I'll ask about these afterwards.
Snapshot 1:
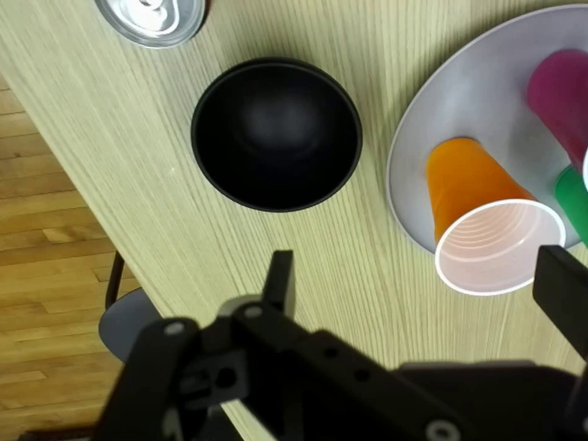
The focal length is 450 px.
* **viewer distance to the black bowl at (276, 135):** 37.0 cm
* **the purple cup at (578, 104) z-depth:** 28.3 cm
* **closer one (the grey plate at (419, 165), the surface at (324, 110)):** the surface at (324, 110)
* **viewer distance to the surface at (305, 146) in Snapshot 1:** 37.7 cm
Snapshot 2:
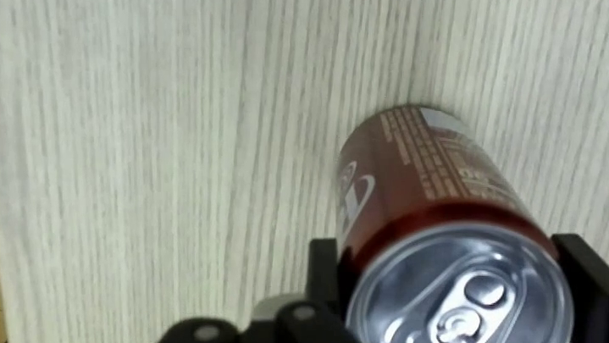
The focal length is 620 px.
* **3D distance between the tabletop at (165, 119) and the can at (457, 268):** 13.7 cm
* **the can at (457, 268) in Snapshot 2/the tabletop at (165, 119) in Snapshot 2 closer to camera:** the can
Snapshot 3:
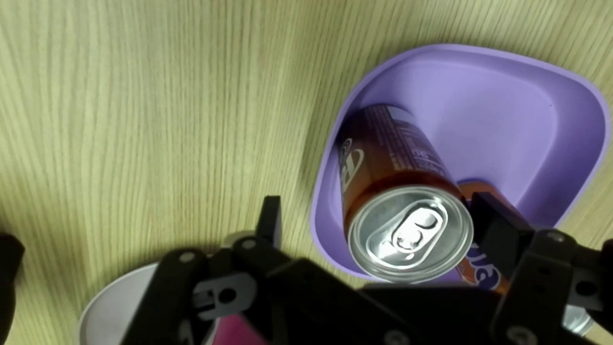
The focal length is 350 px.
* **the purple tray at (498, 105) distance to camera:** 23.9 cm
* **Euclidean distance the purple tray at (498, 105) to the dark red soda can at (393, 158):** 12.4 cm
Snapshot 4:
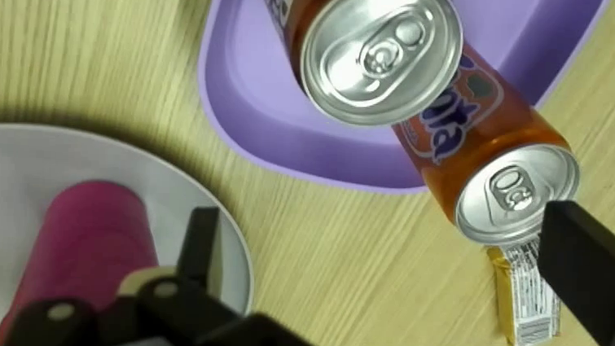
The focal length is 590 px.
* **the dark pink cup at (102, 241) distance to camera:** 27.8 cm
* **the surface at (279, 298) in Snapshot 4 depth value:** 42.3 cm
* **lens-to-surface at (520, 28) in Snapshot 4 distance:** 32.6 cm
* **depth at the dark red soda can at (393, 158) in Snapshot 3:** 16.2 cm
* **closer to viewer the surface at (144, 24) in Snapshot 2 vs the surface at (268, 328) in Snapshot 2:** the surface at (268, 328) in Snapshot 2
